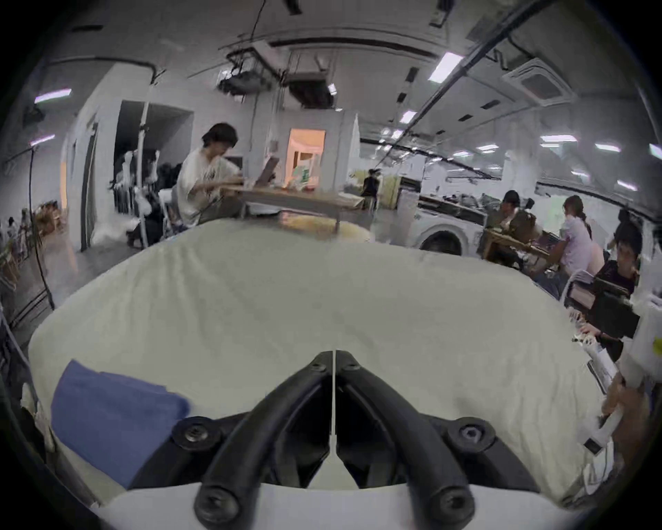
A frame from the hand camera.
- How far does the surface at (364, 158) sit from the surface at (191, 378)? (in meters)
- 7.842 m.
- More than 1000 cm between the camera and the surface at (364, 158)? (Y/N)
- N.
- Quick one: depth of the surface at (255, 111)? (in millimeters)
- 4369 mm.
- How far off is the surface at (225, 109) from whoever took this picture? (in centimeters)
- 370.2 cm.
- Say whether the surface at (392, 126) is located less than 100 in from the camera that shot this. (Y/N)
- N.
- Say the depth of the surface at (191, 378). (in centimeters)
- 22.1 cm.
